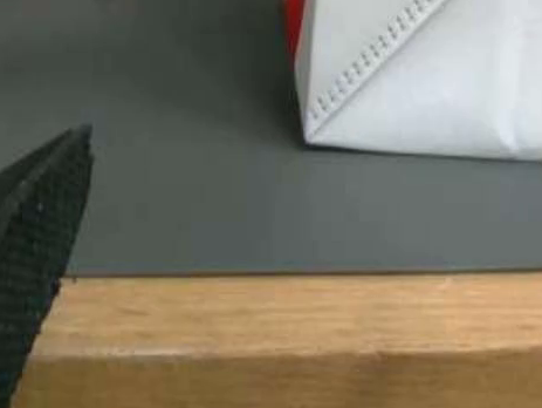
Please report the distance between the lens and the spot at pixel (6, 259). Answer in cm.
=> Roughly 8.7 cm
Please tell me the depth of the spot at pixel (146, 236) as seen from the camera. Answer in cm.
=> Roughly 20.2 cm
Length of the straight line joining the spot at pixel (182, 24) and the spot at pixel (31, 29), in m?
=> Roughly 0.107 m
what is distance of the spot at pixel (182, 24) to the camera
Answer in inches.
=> Roughly 16.6 in
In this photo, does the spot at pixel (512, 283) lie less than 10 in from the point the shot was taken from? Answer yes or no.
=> Yes
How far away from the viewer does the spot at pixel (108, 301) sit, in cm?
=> Roughly 17.6 cm
